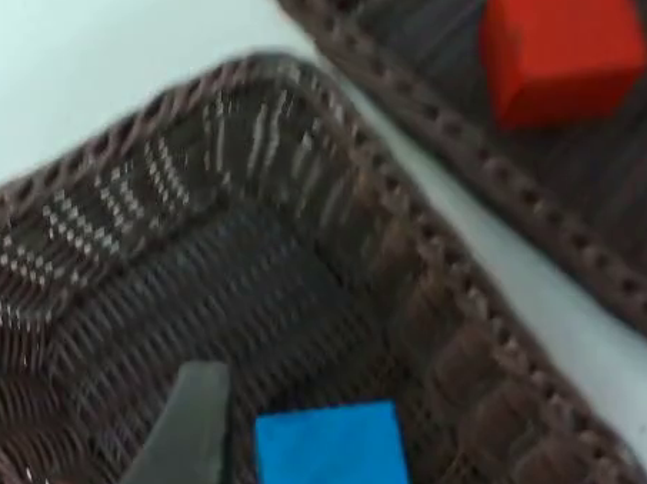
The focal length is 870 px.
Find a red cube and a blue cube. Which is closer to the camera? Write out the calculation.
Red cube: pixel (563, 47), depth: about 34.8 cm
Blue cube: pixel (329, 454), depth: about 30.1 cm
Comparison: 30.1 < 34.8
Closer to the camera: blue cube
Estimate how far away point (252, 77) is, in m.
0.354
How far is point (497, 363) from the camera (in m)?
0.318
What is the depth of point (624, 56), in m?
0.345
